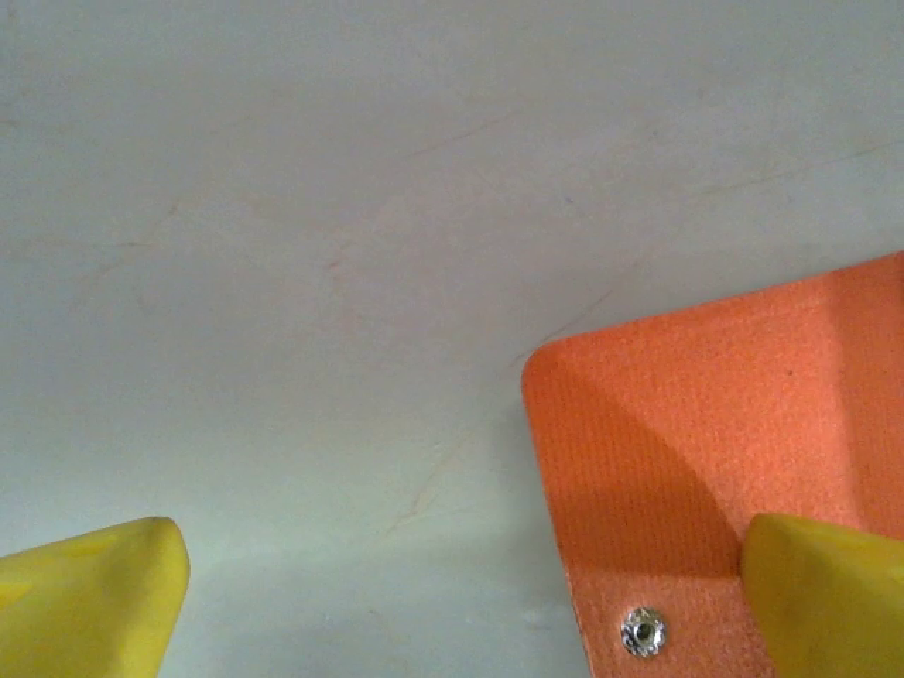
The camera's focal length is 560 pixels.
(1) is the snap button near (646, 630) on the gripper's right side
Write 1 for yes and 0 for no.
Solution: 1
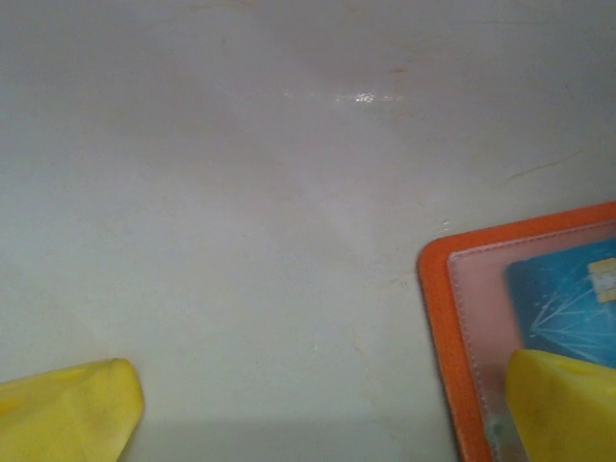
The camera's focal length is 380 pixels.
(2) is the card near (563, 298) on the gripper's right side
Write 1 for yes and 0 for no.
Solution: 1
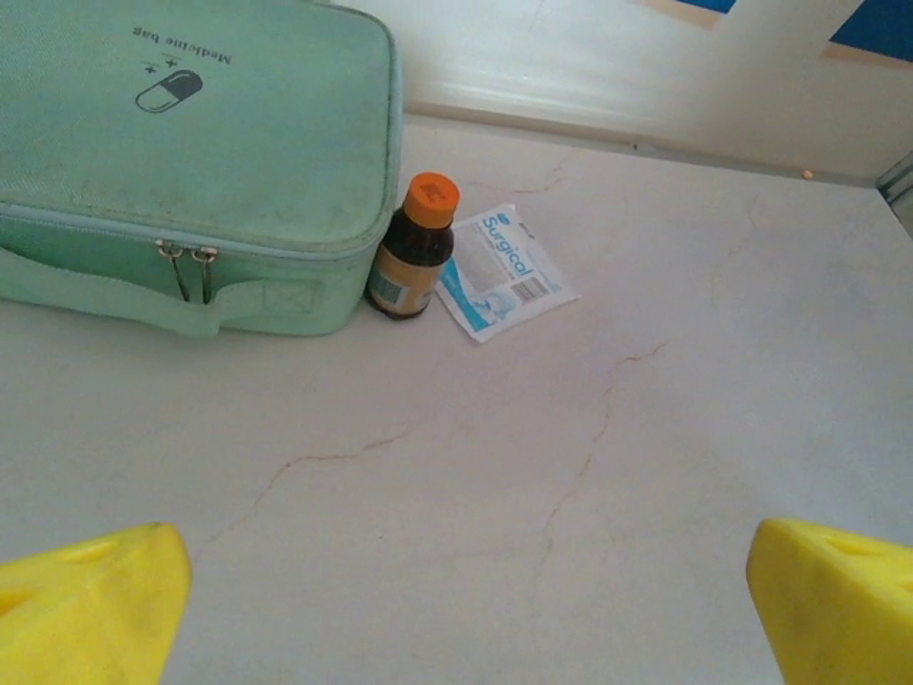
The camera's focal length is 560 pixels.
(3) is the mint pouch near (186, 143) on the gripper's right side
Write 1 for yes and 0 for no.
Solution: 0
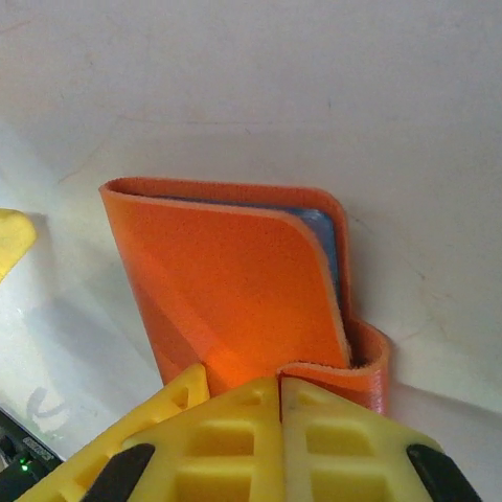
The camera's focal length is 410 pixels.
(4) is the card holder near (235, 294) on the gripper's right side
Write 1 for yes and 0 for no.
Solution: 0
